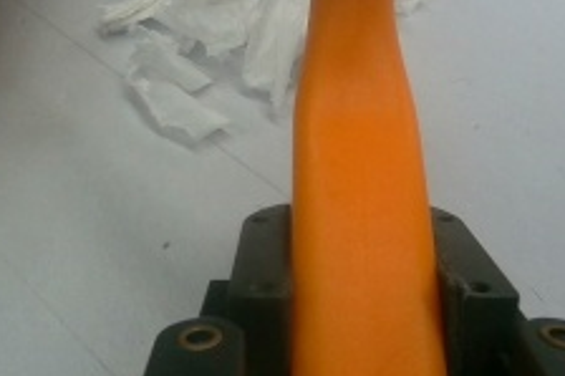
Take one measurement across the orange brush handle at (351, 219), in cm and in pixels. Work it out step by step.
Real size ≈ 2.2 cm
Edge pixels: (294, 222), (430, 217)
Size in the image = √((430 − 294)² + (222 − 217)²) = 136 px
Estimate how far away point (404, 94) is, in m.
0.107
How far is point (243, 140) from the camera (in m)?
0.236
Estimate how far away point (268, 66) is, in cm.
24.4
